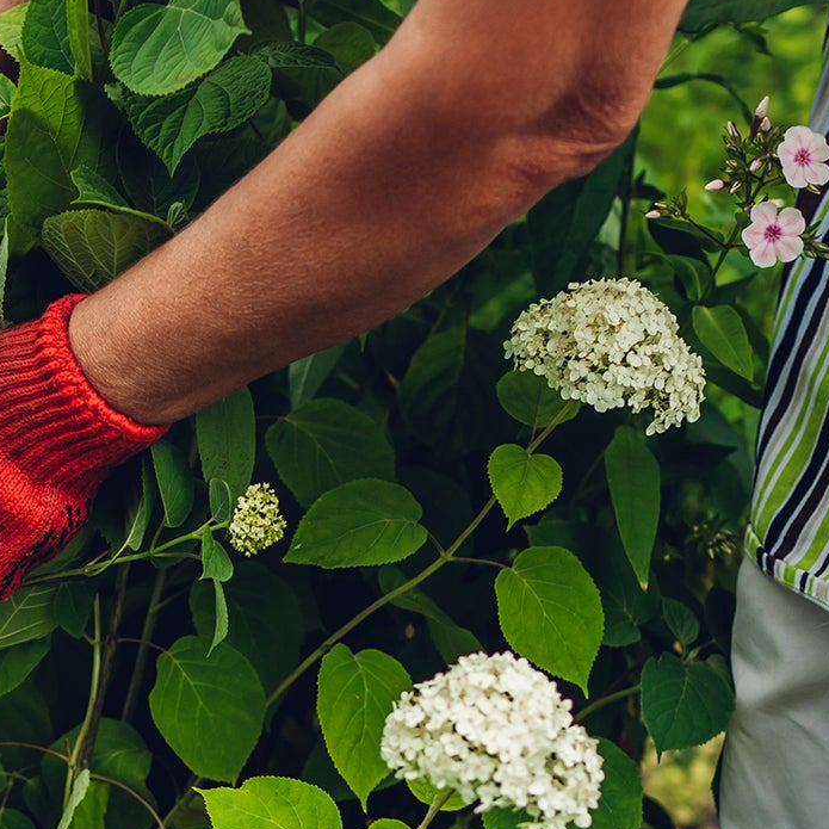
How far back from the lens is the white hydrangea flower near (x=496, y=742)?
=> The camera's distance to the white hydrangea flower near (x=496, y=742) comes out to 113.0 cm.
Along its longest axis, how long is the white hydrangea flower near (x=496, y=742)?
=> The maximum extent of the white hydrangea flower near (x=496, y=742) is roughly 10.2 cm.
